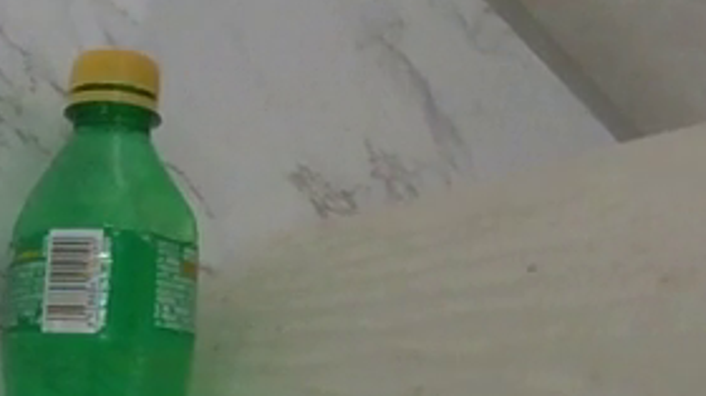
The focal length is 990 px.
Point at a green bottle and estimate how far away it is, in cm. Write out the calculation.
Pixel: (104, 233)
Edges: (7, 303), (194, 311)
Apparent size = √((194 − 7)² + (311 − 303)²) = 187 px
True size ≈ 5.7 cm
Distance from the camera = focal length × true size / apparent size = 990 × 5.7 / 187 = 30.2 cm
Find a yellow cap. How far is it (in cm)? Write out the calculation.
Pixel: (109, 74)
Edges: (72, 74), (158, 82)
Apparent size = √((158 − 72)² + (82 − 74)²) = 86 px
True size ≈ 2.8 cm
Distance from the camera = focal length × true size / apparent size = 990 × 2.8 / 86 = 32.2 cm
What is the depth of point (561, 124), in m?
0.592
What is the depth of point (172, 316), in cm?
30.5
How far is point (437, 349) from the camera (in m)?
0.259
